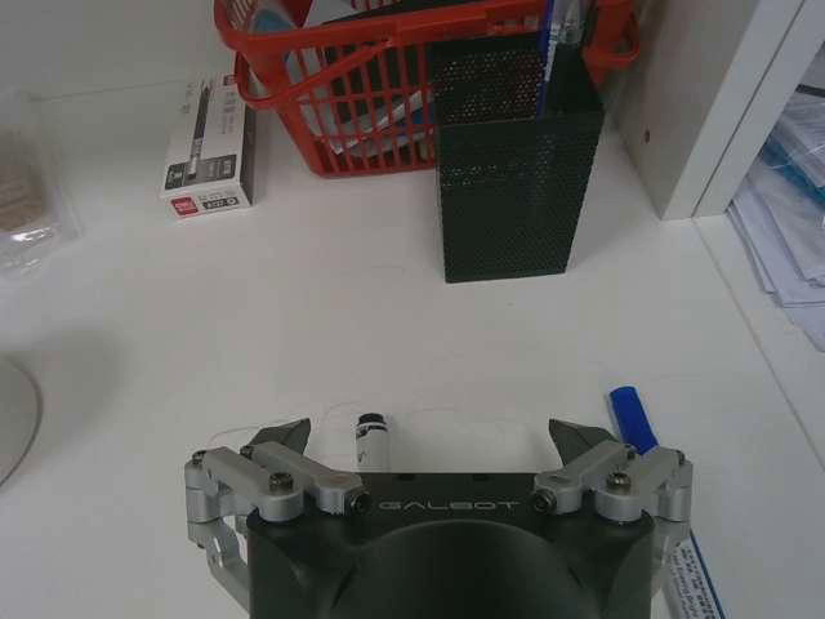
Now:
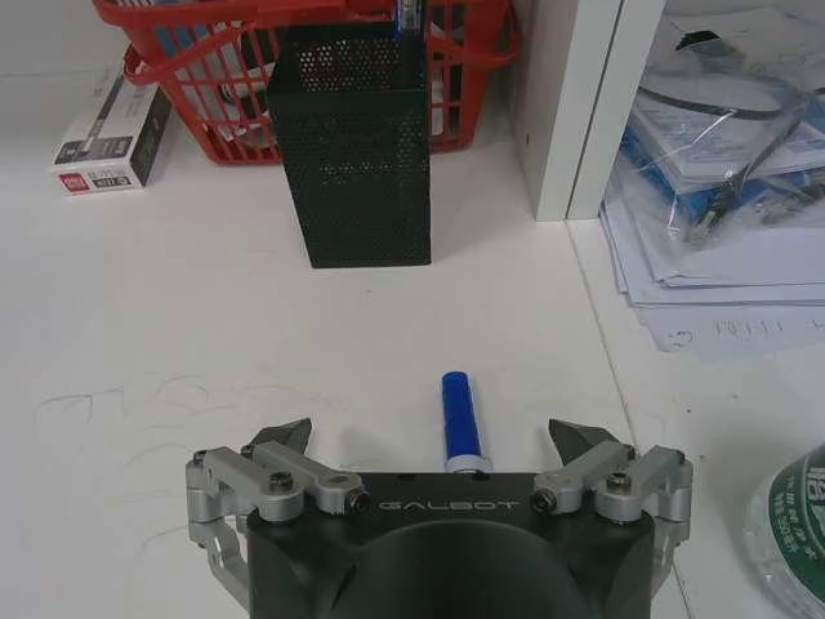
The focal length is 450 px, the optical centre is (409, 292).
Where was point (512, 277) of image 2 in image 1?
[649, 281]
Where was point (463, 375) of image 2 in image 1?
[630, 387]
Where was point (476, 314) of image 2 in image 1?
[621, 321]
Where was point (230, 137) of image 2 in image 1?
[339, 150]
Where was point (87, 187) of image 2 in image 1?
[196, 210]
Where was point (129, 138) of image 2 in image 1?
[233, 157]
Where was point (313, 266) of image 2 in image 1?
[447, 279]
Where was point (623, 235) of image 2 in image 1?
[760, 232]
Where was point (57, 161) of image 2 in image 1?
[167, 186]
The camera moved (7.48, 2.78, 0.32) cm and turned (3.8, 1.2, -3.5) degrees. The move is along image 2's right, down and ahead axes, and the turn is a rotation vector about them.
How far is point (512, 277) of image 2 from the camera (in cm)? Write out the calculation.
In image 1: (649, 281)
Lens distortion: small
With the camera's turn undone = (649, 281) rotated by (-3.8, -1.2, 3.5) degrees = (637, 325)
Disparity in x = 637 - 512 = 125 px
Pixels from centre = 637 - 409 = 228 px
Depth = (focal length * move right - pixels from centre * move ahead) / disparity = (450 * 7.48 - 228 * 0.32) / 125 = (3366 - 72.96) / 125 = 3293.04 / 125 = 26.3 cm
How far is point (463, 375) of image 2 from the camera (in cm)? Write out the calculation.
In image 1: (630, 387)
Lens distortion: small
With the camera's turn undone = (630, 387) rotated by (-3.8, -1.2, 3.5) degrees = (615, 431)
Disparity in x = 615 - 463 = 152 px
Pixels from centre = 615 - 409 = 206 px
Depth = (focal length * move right - pixels from centre * move ahead) / disparity = (450 * 7.48 - 206 * 0.32) / 152 = (3366 - 65.92) / 152 = 3300.08 / 152 = 21.7 cm
